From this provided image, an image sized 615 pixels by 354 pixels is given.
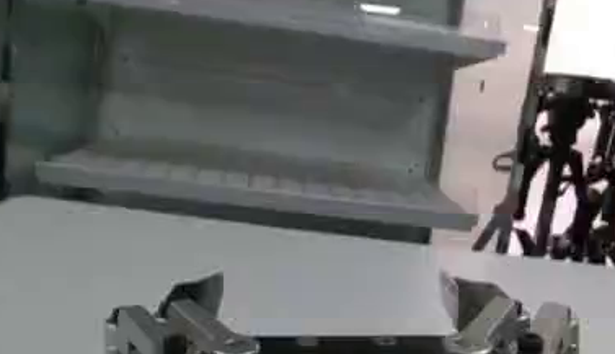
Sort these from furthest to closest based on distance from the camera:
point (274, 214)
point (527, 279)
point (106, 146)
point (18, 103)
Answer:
point (274, 214) → point (106, 146) → point (18, 103) → point (527, 279)

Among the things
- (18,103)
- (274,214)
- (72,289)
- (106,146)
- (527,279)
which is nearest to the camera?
(72,289)

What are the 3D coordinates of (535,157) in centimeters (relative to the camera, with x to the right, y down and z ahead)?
(56.6, -4.9, 133.7)

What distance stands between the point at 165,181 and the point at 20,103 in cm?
30.0

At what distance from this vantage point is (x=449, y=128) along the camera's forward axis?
4.800 ft

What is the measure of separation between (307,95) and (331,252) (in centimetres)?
87.2

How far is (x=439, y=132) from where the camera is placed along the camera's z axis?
1462 mm

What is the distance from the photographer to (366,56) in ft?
4.627

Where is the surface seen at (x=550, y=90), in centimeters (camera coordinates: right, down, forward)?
(59.1, -21.1, 130.3)

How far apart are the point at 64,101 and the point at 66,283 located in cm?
86.8

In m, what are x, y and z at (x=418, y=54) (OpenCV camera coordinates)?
(0.294, -0.325, 1.417)

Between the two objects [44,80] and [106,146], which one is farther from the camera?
[106,146]

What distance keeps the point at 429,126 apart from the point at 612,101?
451 millimetres

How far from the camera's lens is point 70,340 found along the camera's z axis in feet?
1.147

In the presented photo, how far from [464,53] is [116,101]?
86.5cm

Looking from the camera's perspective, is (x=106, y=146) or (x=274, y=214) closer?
(x=106, y=146)

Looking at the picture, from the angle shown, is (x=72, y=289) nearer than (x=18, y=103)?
Yes

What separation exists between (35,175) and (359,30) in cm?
70.6

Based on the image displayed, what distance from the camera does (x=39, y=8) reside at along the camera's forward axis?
987 mm

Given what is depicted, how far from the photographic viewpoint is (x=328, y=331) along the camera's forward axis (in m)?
0.414

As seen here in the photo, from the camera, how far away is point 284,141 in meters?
1.436

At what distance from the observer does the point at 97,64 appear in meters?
1.340

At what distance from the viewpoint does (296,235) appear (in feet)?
2.094
